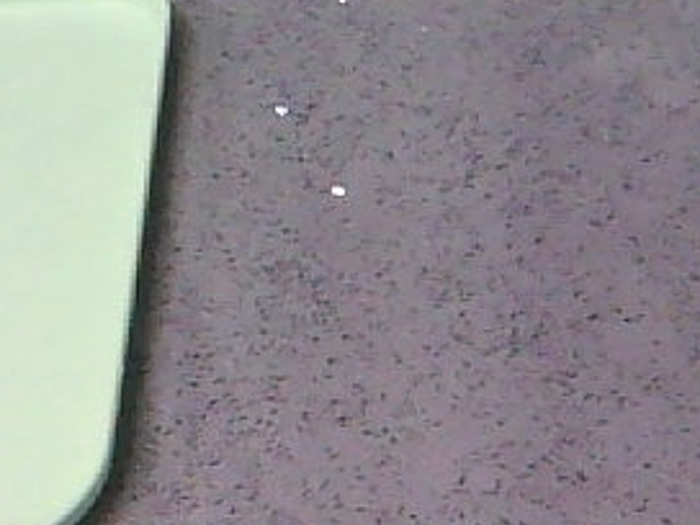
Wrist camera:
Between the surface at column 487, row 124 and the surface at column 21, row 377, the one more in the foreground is the surface at column 21, row 377.
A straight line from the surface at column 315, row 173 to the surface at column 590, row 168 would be 9.1 centimeters long.
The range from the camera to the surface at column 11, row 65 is 47.5 centimeters.
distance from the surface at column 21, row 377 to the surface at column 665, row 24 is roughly 26.4 centimeters
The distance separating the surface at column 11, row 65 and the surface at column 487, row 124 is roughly 17.7 centimeters.
